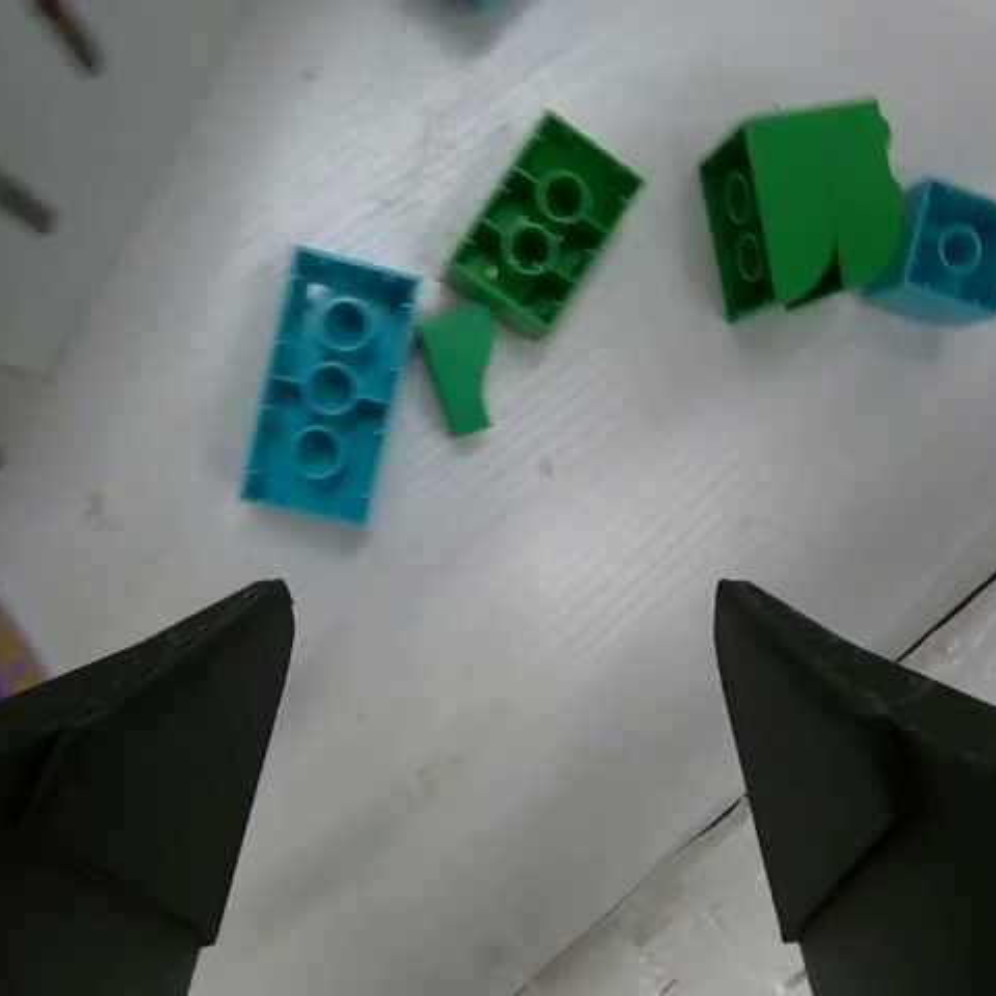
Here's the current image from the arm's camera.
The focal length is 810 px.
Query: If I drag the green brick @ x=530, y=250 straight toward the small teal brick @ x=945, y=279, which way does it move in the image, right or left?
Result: right
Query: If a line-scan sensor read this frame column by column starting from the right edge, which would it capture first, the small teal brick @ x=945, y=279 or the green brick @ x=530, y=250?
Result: the small teal brick
